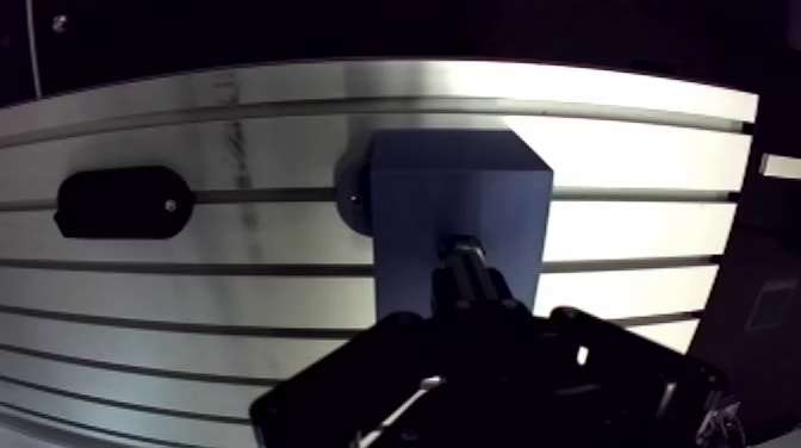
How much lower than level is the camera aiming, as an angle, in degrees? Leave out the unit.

64

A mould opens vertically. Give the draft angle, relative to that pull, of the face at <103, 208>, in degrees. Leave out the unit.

80

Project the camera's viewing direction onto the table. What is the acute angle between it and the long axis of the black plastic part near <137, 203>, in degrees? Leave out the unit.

86

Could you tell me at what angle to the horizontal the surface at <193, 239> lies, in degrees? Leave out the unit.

0

